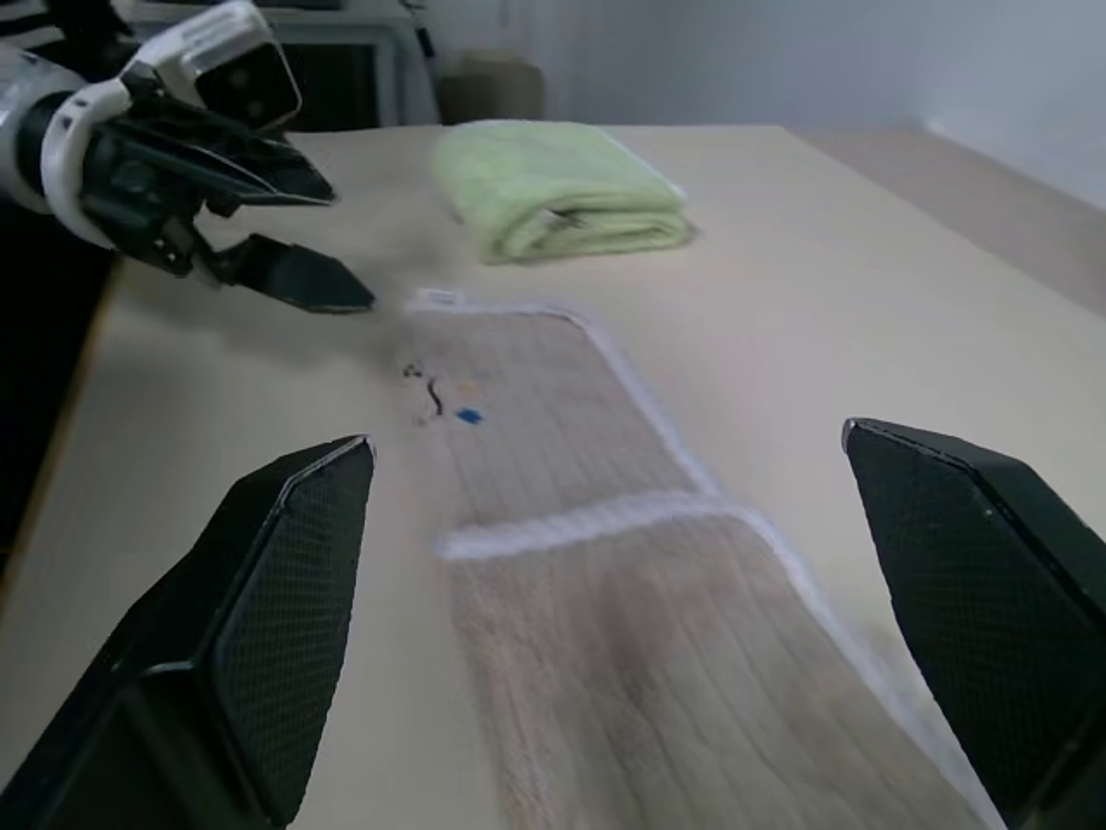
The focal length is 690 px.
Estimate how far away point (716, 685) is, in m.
0.215
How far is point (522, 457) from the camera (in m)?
0.288
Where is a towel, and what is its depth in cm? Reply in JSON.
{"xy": [540, 191], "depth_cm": 41.7}
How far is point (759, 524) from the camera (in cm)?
26.8
